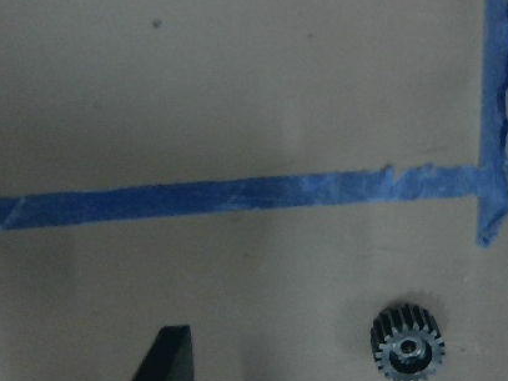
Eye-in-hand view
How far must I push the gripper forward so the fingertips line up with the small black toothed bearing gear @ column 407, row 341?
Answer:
about 0.018m
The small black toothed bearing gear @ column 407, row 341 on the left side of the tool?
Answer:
no
